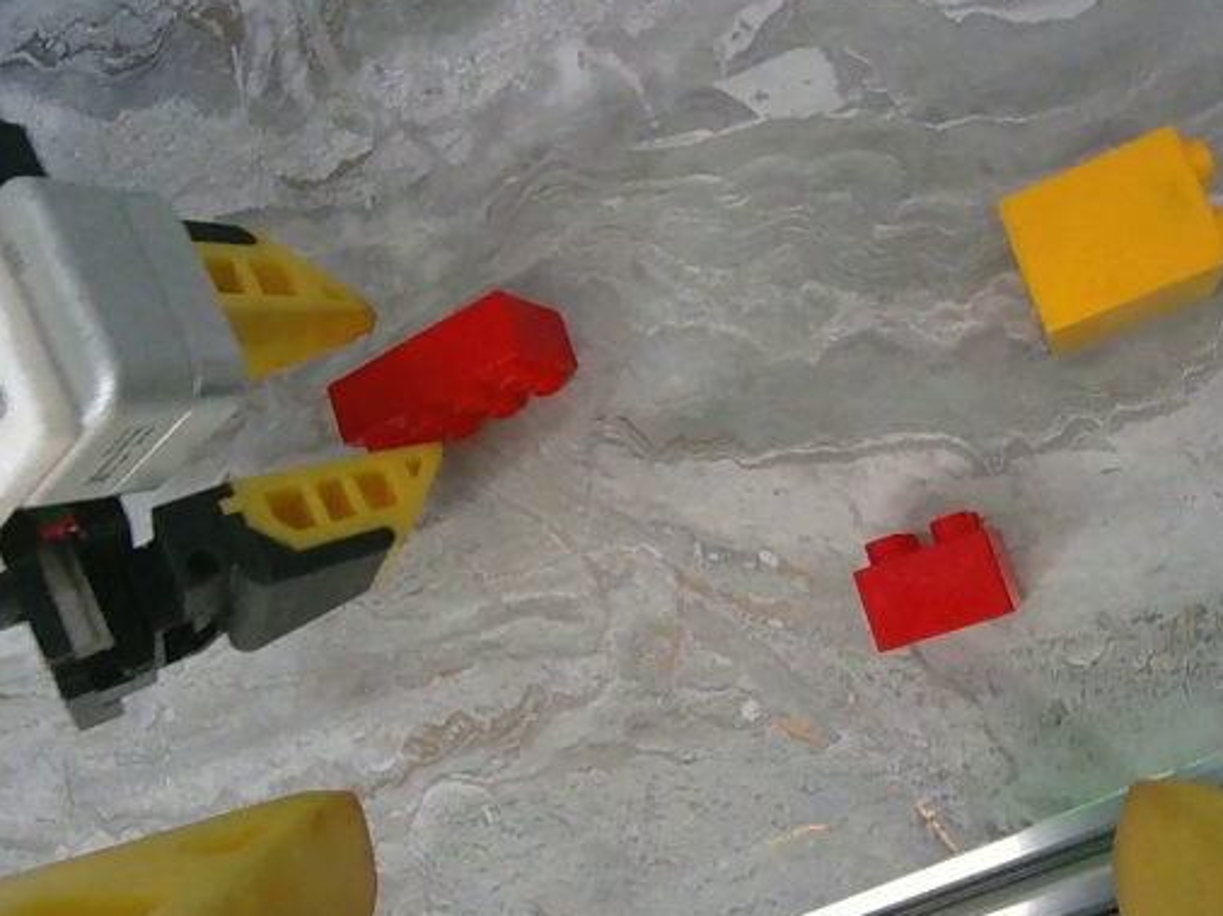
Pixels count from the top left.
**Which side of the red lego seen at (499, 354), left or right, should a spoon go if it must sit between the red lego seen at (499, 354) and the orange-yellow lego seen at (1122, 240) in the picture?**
Right

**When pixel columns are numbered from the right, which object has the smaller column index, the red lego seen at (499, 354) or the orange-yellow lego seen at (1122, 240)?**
The orange-yellow lego

